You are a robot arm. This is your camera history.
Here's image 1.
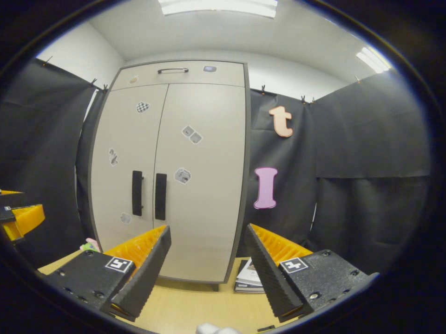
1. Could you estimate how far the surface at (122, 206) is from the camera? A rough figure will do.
about 36 cm
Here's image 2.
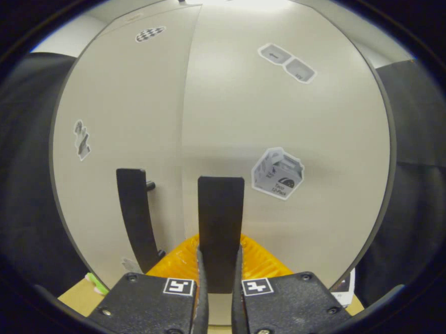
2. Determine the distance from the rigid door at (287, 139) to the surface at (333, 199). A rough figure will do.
about 9 cm
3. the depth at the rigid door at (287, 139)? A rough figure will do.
about 13 cm
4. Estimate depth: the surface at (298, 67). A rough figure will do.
about 12 cm
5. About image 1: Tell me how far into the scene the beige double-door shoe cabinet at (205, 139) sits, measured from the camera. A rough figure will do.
about 40 cm
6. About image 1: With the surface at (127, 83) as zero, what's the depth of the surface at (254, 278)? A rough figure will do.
about 7 cm
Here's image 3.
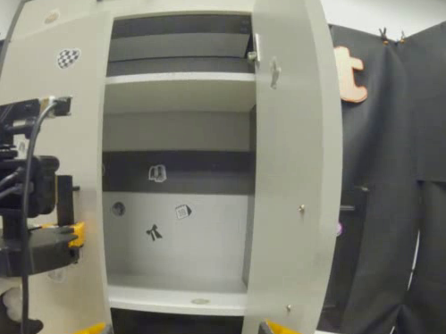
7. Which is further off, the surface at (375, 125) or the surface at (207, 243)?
the surface at (375, 125)
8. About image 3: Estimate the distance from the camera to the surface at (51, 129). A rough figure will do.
about 36 cm
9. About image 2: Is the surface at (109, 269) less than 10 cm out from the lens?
no
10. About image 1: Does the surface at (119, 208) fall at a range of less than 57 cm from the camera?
yes
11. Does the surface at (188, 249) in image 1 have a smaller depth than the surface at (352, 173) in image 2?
no
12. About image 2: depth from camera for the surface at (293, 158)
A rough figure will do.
about 13 cm
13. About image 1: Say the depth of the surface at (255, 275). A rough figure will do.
about 47 cm
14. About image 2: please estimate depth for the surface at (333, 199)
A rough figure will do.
about 14 cm
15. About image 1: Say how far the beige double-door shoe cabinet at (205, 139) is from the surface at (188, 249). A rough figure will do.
about 37 cm
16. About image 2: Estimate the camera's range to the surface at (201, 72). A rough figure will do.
about 13 cm
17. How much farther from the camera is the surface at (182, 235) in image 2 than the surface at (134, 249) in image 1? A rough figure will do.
6 cm
